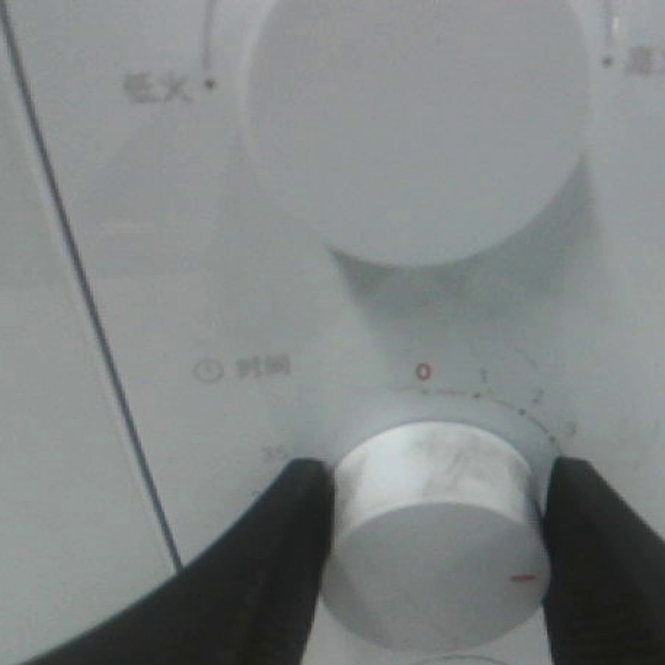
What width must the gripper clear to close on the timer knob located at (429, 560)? about 0.030 meters
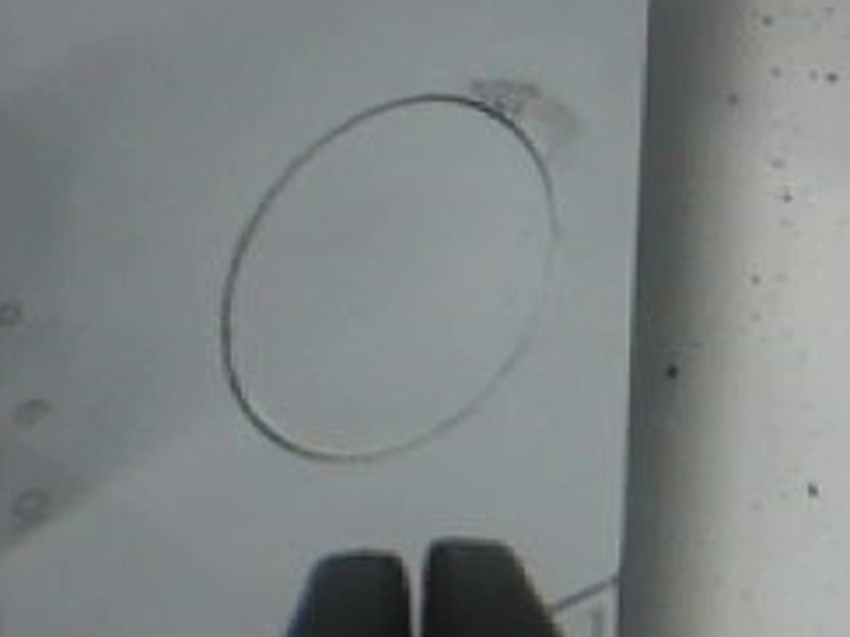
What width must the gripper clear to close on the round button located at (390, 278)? about 0.033 meters
